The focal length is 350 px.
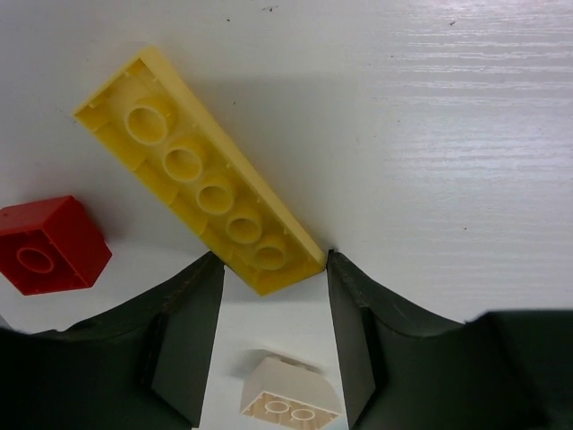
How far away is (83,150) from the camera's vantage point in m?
0.124

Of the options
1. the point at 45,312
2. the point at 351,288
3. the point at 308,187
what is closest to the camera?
the point at 351,288

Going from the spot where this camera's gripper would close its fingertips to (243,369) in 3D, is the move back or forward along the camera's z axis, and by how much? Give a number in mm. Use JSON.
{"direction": "forward", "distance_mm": 57}

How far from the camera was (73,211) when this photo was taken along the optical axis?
133 millimetres

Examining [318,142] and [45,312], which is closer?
[318,142]

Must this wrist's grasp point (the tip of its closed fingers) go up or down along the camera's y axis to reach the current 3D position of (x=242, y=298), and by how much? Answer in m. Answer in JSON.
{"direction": "down", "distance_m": 0.021}

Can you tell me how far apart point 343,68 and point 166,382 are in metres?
0.098

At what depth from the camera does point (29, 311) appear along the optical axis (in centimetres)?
18.4

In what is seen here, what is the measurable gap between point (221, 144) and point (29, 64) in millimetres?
63

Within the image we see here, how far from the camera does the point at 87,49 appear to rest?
0.104 metres

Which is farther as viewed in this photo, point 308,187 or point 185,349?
point 308,187

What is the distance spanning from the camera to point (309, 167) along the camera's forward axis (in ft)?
0.405

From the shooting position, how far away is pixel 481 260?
14.5 centimetres

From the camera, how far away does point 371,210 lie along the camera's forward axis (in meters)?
0.133

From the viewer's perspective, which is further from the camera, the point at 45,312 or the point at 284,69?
the point at 45,312

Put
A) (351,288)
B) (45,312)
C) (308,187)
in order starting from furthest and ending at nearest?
(45,312) > (308,187) > (351,288)

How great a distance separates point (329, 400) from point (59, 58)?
0.194 metres

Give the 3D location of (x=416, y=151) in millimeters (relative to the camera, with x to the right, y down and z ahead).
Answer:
(43, -21, 118)

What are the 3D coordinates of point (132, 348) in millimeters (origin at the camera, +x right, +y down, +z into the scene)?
(-31, 26, 68)

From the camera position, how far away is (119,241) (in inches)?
5.89

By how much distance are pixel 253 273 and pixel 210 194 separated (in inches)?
1.55

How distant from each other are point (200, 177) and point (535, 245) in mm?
132

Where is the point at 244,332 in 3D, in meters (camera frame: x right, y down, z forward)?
(-0.024, 0.061, 0.184)

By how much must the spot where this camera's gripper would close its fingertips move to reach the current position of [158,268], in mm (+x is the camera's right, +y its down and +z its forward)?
(-53, 5, 9)

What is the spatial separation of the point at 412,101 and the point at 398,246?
0.195ft

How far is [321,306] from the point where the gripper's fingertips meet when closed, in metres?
0.038

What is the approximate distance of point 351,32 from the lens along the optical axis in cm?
9.7
